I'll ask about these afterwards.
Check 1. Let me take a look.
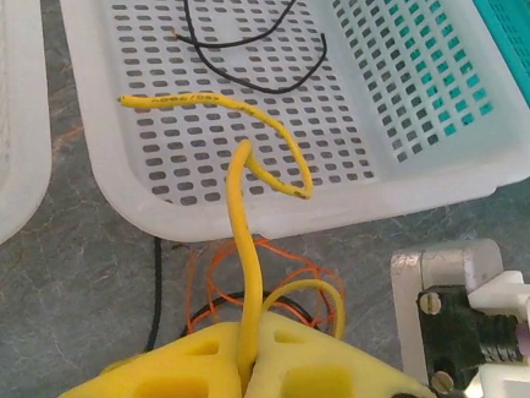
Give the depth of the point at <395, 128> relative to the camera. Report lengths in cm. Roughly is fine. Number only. 36
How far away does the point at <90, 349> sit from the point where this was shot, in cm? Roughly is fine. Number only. 25
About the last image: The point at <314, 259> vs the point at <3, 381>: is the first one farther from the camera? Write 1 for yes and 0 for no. 1
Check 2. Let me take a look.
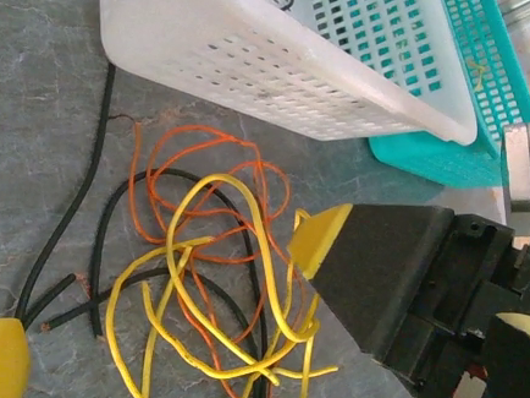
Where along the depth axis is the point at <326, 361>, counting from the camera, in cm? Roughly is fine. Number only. 31
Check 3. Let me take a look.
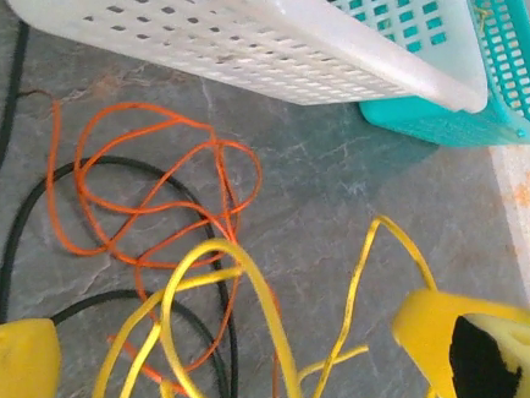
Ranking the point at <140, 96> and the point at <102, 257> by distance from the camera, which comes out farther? point at <140, 96>
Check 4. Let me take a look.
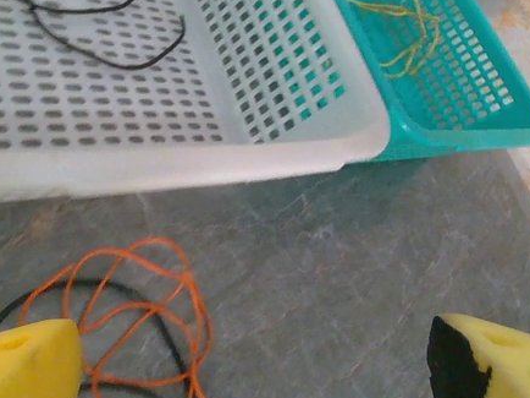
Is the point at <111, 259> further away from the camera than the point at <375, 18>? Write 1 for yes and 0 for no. 0
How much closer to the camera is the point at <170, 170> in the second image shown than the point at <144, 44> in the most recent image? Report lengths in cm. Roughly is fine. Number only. 9
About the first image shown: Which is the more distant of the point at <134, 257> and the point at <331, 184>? point at <331, 184>
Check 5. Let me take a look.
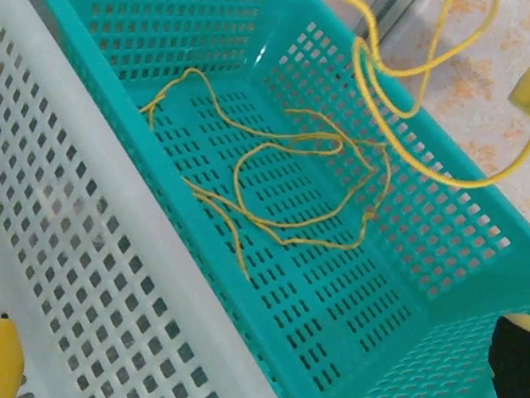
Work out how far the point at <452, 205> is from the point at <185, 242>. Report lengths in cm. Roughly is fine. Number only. 25
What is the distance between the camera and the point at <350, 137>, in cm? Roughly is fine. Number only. 42
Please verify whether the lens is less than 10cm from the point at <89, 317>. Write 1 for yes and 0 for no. 0
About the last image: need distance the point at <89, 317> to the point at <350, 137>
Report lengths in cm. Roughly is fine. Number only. 28
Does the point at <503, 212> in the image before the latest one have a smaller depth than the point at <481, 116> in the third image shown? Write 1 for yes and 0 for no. 0
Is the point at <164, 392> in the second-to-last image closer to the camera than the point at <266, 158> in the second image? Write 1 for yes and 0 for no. 1
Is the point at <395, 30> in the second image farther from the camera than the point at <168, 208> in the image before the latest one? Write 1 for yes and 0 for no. 1
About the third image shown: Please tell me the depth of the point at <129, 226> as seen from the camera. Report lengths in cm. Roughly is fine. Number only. 20
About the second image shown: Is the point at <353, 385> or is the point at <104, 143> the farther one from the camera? point at <353, 385>
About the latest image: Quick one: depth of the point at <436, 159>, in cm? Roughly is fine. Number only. 38
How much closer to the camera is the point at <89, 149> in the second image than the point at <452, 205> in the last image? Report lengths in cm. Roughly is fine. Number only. 17
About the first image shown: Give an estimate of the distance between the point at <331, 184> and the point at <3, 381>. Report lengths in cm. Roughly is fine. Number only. 23
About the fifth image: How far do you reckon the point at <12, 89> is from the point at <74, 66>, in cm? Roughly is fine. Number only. 3
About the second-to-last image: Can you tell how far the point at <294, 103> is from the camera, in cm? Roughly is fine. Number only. 32
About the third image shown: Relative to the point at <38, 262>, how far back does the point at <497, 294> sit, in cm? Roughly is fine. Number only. 37
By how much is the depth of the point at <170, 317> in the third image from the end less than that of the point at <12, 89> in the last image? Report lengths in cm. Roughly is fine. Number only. 3
